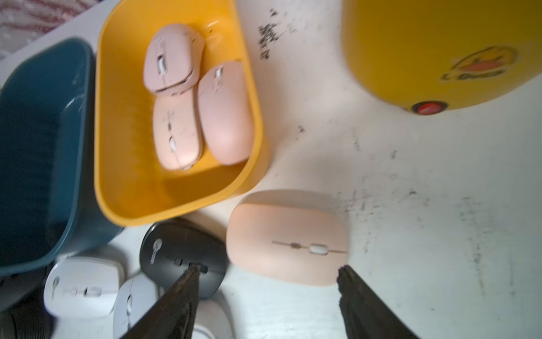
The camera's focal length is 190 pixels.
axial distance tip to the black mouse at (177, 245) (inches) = 2.8
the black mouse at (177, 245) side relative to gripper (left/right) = left
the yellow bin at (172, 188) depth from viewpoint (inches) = 8.8
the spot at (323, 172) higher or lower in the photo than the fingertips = higher
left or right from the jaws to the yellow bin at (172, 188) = left
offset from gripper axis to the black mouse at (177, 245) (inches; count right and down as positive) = -3.6, 2.3
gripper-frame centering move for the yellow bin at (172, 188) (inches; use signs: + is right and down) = -4.5, 1.3
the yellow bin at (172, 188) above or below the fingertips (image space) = above
